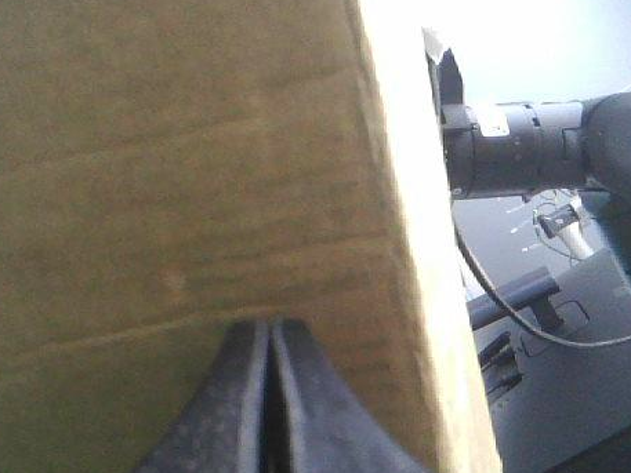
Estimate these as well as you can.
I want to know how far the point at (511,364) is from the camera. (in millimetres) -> About 1148 millimetres
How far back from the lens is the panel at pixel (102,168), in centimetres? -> About 11.2 centimetres
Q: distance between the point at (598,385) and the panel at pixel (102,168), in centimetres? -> About 100.7 centimetres
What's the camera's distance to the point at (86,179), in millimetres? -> About 113 millimetres
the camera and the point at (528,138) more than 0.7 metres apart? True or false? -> False
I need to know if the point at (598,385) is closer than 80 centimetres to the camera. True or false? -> False
